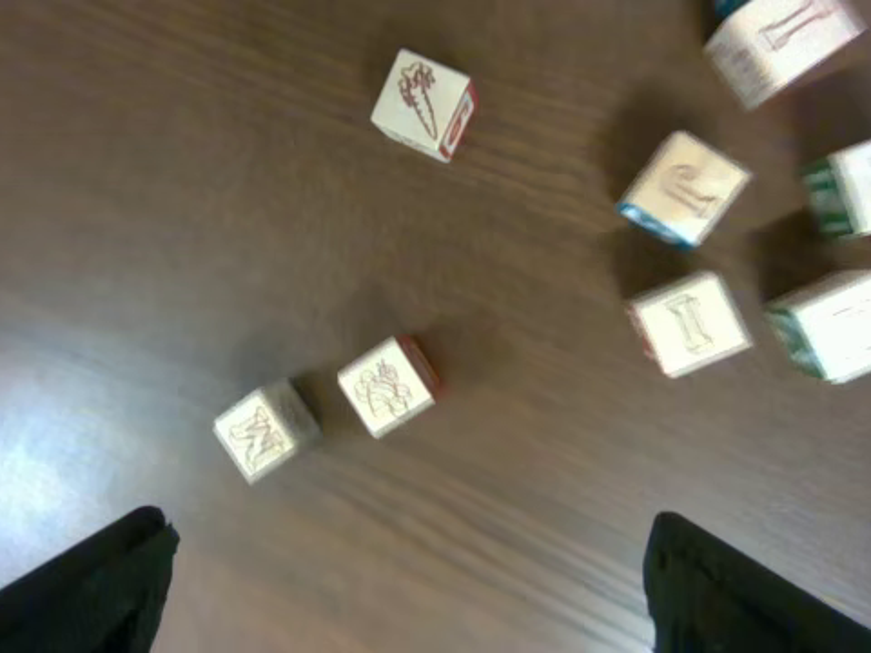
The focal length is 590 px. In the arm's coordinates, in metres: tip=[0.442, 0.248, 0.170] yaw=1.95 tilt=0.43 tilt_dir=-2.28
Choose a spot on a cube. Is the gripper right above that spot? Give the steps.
Cube: at (429, 100)
Where the gripper would land: (488, 383)
Error right in the picture ≈ -0.022 m
Error up in the picture ≈ 0.116 m
Picture right, in the arm's axes = (cos(yaw), sin(yaw)) = (cos(1.95), sin(1.95)) = (-0.370, 0.929)
Picture up, in the arm's axes = (-sin(yaw), cos(yaw)) = (-0.929, -0.370)
Move = error right * picture right + error up * picture up = -0.022 * (-0.370, 0.929) + 0.116 * (-0.929, -0.370) = (-0.100, -0.063) m
Goal = tip + move = (0.442, 0.248) + (-0.100, -0.063) = (0.342, 0.185) m
Distance to move = sqrt((-0.100)^2 + (-0.063)^2) = 0.118 m
Lined up (within 0.02 m)? 0.118 >= 0.02, so no
